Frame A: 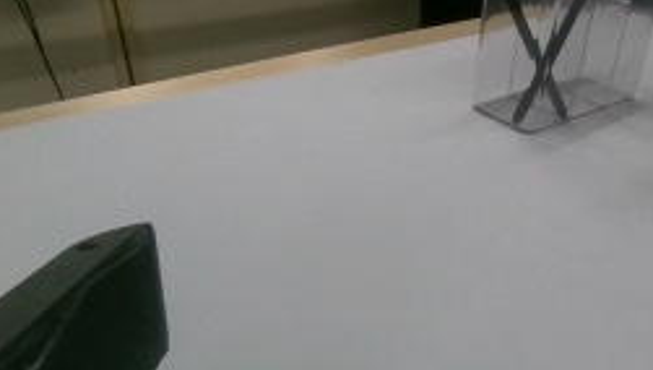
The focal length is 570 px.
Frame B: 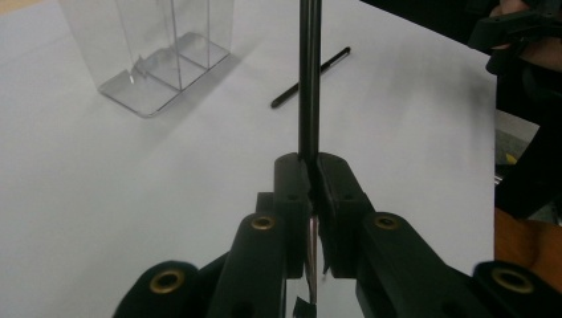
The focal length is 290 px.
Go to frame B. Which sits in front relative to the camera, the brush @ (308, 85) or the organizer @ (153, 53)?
brush
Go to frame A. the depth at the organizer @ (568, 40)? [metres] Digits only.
0.351
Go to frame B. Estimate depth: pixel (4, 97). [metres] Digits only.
0.224
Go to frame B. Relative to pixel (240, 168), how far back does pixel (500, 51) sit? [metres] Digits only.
0.070
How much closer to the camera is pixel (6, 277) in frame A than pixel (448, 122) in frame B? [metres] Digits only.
0.058
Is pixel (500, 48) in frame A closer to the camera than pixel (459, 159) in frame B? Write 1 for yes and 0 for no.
0
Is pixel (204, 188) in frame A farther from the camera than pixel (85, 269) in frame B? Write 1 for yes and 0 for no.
1
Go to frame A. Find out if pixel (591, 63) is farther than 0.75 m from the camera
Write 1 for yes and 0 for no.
0
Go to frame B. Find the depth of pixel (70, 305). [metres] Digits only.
0.157
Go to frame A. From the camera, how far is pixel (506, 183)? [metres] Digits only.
0.322
